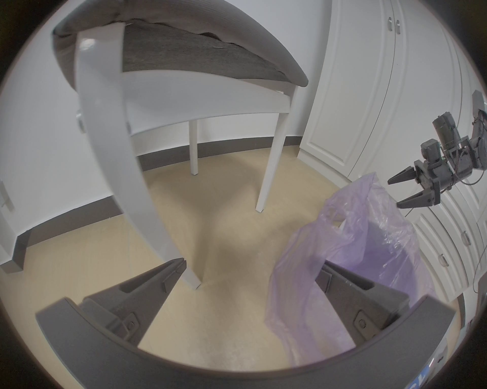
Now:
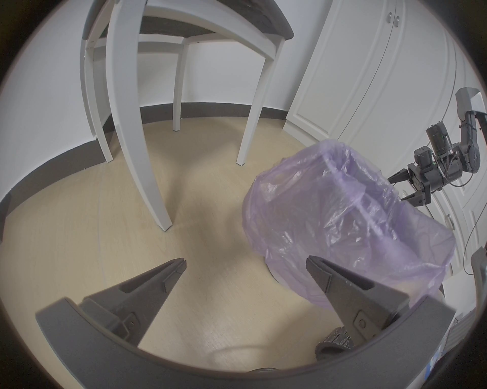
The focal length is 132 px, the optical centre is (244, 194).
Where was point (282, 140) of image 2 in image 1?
[298, 173]
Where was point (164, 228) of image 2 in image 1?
[194, 287]
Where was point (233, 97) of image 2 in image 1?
[246, 132]
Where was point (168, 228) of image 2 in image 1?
[198, 286]
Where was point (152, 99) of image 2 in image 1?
[168, 143]
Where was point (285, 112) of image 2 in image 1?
[298, 138]
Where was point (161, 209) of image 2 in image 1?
[193, 277]
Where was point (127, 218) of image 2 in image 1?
hidden
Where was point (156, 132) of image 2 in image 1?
[176, 177]
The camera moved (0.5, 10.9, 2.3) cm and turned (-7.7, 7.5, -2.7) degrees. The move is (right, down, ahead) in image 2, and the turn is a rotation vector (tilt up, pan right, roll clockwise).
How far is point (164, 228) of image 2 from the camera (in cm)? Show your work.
In image 1: (194, 287)
Lens distortion: too large to triangulate
Estimated depth ≈ 25.5 cm
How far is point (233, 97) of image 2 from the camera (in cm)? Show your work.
In image 1: (246, 132)
Lens distortion: too large to triangulate
Estimated depth ≈ 73.0 cm
